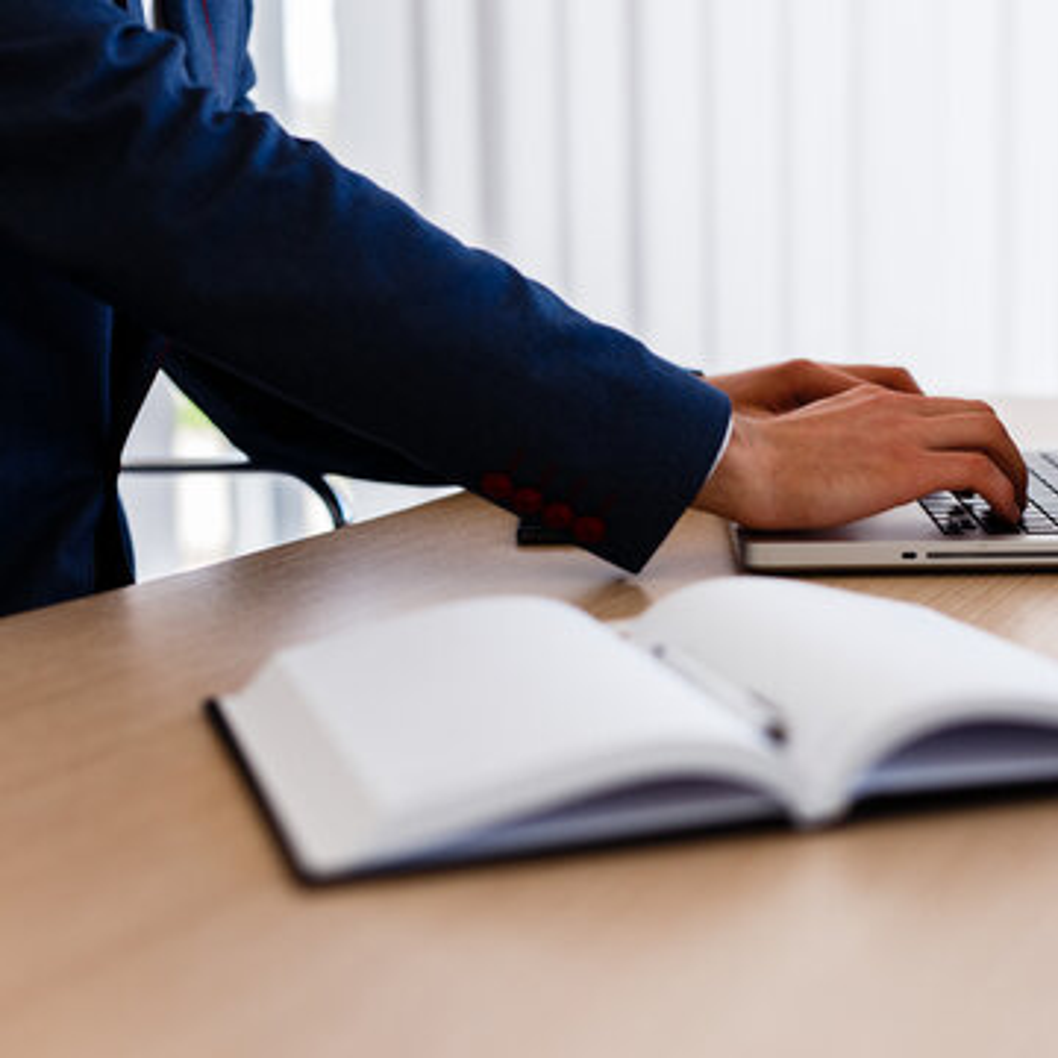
When the open notebook and the laptop keyboard are compared by distance to the camera, the closer is the open notebook.
Measured in 3D, the distance from the open notebook seen at (659, 721) to the pen seen at (724, 692) is 7.5 centimetres.
In camera coordinates, the pen has a depth of 86.9 centimetres.
